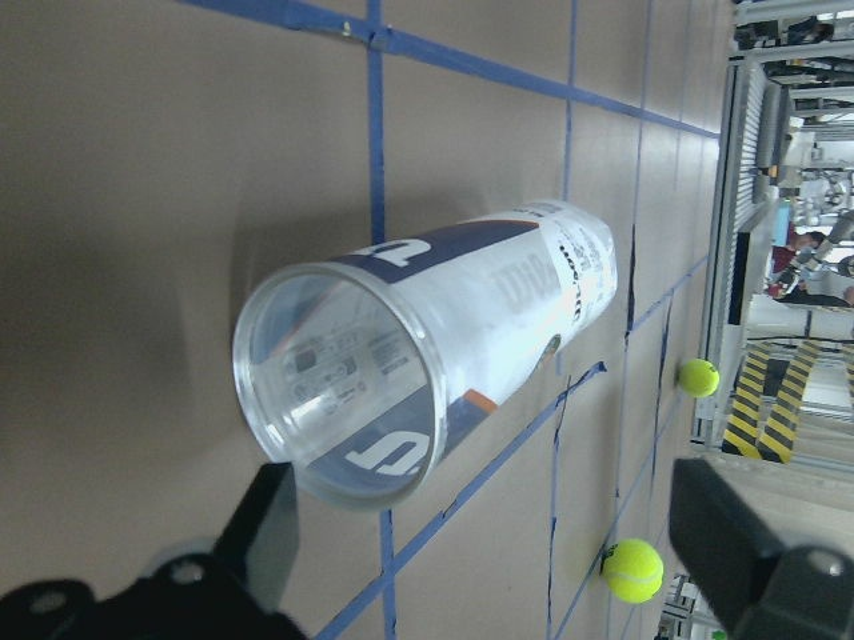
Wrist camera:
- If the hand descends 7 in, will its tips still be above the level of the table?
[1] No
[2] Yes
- 1
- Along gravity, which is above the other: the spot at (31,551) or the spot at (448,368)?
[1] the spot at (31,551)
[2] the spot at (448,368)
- 2
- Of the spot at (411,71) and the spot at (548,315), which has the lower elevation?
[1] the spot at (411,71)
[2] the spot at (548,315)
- 1
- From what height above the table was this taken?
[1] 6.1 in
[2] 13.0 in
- 1
